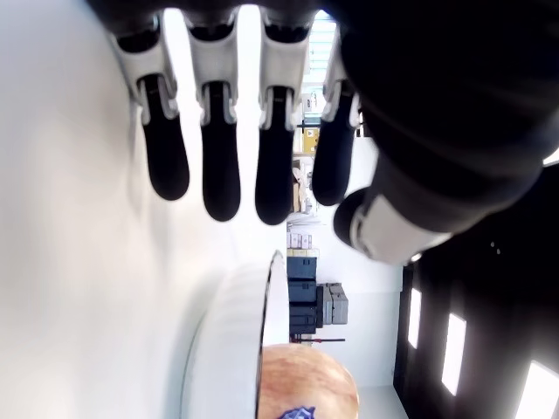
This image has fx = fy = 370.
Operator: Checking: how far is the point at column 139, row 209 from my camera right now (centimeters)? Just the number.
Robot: 9.7
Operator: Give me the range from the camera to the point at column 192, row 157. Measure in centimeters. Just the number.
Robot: 14.7
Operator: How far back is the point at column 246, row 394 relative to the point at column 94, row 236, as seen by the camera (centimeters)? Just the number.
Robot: 3.0
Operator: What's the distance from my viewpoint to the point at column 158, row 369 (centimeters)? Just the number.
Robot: 10.6
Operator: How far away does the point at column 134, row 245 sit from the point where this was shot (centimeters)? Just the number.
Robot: 9.4
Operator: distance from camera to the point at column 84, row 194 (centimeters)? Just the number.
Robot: 7.0
